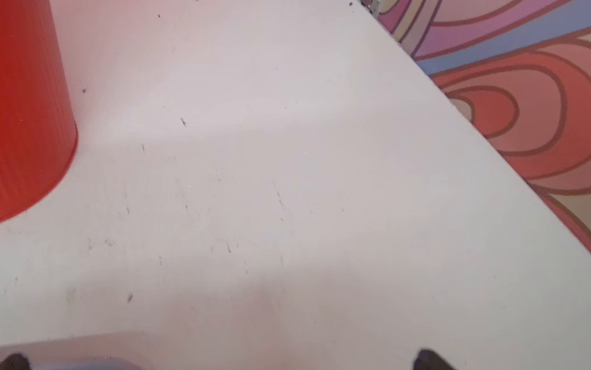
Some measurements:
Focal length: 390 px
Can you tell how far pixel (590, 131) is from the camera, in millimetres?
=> That's 309 mm.
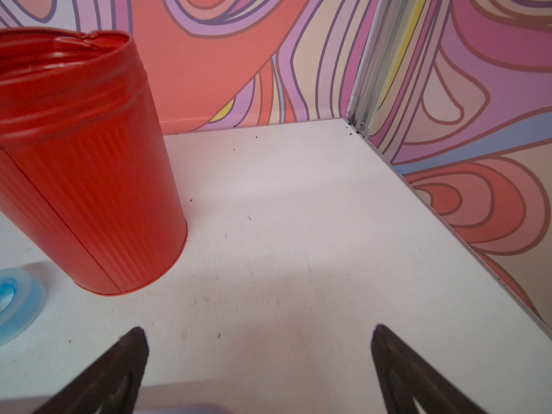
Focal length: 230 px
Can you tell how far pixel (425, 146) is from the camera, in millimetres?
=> That's 354 mm.
